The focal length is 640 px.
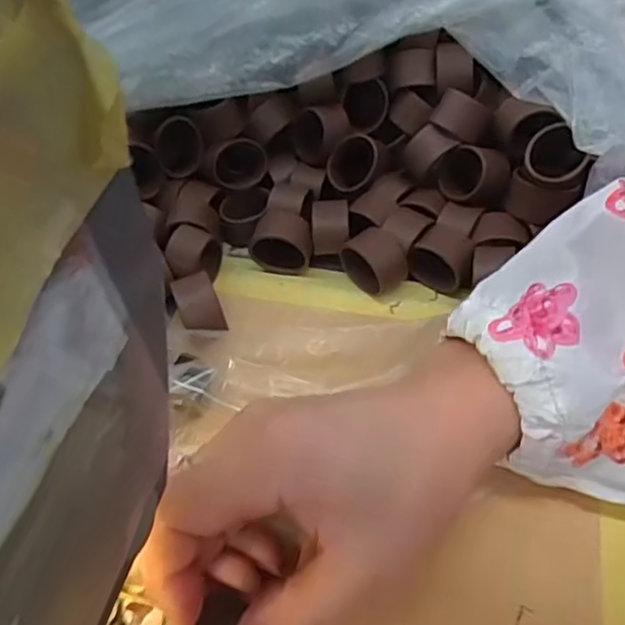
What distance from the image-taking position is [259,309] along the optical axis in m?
0.313

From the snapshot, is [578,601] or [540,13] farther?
[540,13]

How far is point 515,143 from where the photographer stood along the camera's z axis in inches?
12.10

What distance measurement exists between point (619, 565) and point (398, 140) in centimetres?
22.1

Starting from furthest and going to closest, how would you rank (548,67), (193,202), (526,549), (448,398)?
(193,202)
(548,67)
(526,549)
(448,398)

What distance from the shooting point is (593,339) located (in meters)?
0.208

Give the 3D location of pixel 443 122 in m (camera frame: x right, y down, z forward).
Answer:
(0.063, -0.091, 0.307)

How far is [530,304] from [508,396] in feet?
0.103

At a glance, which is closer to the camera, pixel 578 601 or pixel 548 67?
pixel 578 601

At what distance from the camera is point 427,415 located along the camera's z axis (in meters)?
0.203

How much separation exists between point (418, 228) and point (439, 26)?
0.099m

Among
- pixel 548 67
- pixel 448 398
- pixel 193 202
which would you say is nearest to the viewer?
pixel 448 398

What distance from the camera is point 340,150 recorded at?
0.330 meters

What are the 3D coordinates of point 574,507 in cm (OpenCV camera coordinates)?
(9.8, 7.3, 24.0)

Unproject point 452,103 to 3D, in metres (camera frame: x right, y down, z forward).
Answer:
(0.066, -0.099, 0.304)

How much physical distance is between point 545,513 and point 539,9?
228 mm

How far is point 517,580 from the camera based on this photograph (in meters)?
0.223

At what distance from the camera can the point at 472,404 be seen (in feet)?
0.679

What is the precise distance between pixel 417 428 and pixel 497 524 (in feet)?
0.215

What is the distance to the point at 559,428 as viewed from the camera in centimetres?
20.7

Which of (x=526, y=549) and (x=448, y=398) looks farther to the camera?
(x=526, y=549)

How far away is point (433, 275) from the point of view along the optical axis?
305 millimetres

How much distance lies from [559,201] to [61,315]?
10.54 inches
